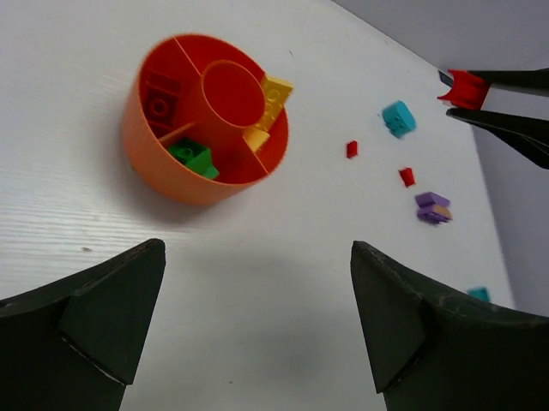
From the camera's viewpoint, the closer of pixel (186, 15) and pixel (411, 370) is pixel (411, 370).
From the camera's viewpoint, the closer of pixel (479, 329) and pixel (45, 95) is pixel (479, 329).
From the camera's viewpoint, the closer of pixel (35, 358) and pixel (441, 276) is pixel (35, 358).
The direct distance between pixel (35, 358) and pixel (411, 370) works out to 9 cm.
